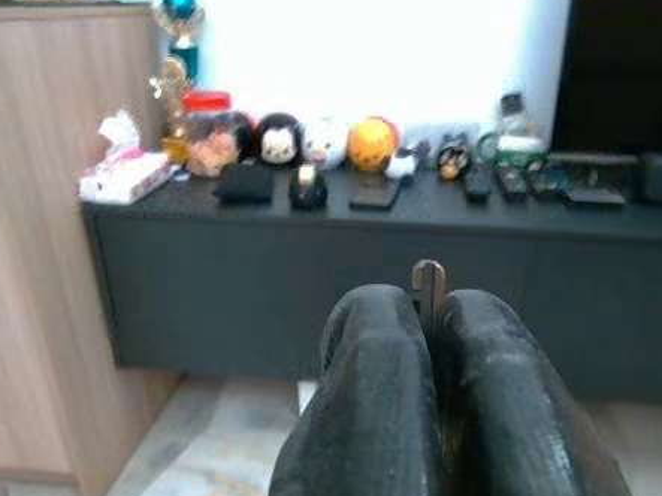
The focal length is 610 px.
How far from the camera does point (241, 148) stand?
1.27 meters

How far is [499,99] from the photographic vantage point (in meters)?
1.25

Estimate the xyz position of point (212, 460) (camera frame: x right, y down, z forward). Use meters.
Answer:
(-0.248, 0.446, 1.246)

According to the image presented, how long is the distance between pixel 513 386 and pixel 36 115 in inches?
40.84

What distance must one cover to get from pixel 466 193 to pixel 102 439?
82.4 cm

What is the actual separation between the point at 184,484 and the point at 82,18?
0.88 metres

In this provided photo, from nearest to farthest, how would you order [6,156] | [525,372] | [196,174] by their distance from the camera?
[525,372], [6,156], [196,174]

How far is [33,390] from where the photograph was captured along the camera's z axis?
102.6 cm

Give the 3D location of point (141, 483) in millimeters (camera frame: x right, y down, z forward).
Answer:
(-378, 469, 1192)

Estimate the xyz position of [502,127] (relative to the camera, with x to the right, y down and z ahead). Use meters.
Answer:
(0.363, -0.255, 1.260)

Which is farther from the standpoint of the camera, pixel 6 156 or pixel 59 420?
pixel 59 420

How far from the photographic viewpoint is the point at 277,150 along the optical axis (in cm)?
125.0

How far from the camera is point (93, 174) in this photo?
1048 millimetres

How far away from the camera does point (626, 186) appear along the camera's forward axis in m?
1.08

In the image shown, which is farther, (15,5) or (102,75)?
(102,75)

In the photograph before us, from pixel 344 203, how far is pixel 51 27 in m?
0.54

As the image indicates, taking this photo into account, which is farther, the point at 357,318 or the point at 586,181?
the point at 586,181

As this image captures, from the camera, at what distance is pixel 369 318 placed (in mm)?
79

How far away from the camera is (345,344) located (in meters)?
0.07

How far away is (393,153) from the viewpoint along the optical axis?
122.4 cm

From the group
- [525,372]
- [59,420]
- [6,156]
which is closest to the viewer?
[525,372]

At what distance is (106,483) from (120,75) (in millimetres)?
784

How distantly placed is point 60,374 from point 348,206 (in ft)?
1.83
